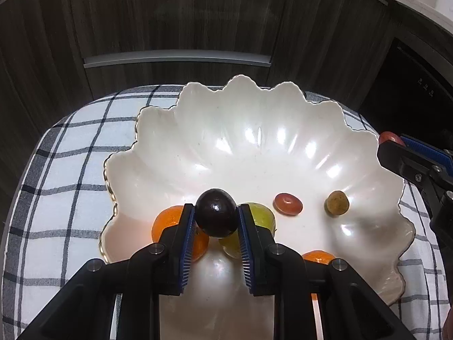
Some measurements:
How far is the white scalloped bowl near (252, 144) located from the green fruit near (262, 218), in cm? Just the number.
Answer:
12.0
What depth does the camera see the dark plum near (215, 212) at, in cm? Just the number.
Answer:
10.9
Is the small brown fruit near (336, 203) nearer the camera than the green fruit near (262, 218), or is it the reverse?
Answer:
green fruit
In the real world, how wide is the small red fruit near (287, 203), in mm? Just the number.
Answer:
21
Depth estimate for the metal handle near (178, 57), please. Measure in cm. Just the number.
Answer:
54.1
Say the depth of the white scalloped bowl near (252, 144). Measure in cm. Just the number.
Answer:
24.6
